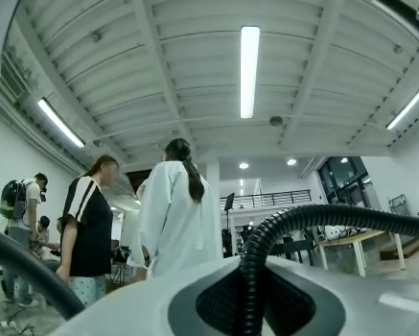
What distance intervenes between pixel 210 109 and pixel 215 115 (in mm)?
137

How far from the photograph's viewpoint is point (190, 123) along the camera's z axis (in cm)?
259.0

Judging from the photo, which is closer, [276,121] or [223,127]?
[276,121]

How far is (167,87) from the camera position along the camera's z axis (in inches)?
72.60

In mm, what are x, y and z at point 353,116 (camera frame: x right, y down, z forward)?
(2735, -1157, 1934)

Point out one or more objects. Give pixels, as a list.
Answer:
- hose (359, 223)

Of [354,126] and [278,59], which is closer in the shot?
[278,59]

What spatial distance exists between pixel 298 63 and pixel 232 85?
957mm

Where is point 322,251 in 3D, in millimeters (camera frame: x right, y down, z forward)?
(1866, 1430, 1707)

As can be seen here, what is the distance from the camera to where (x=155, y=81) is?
1.950 metres

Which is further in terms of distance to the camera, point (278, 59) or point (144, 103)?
point (144, 103)

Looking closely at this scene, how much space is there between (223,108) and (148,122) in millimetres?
1341

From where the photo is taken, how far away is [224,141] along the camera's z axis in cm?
295.3

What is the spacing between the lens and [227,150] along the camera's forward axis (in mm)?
3005

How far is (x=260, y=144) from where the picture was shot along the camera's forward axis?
292.1 cm

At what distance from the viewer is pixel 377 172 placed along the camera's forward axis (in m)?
2.740

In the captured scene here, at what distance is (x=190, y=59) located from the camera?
5.494 feet

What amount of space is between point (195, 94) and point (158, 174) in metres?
1.790
